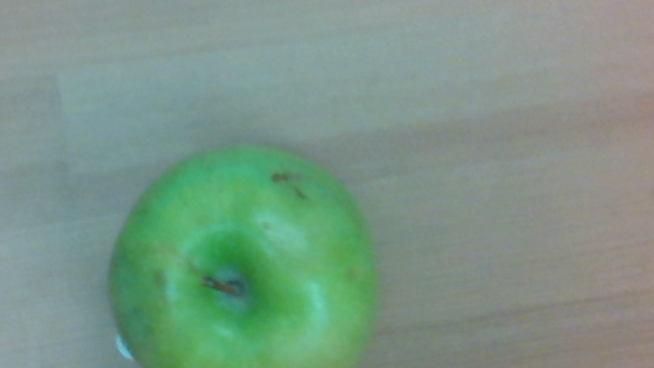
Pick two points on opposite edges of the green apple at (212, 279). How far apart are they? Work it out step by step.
Physical span: about 6.9 cm
Endpoints: (111, 279), (376, 279)
Span in pixels = 376 - 111 = 265 px
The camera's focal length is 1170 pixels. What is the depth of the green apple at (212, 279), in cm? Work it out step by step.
Depth = focal length * physical span / span in pixels = 1170 * 6.9 / 265 = 30.5 cm
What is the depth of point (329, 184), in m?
0.31
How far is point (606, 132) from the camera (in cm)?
36.1
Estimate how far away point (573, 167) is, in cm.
36.0
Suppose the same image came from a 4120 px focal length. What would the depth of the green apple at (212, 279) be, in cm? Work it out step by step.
Depth = focal length * physical span / span in pixels = 4120 * 6.9 / 265 = 107.3 cm
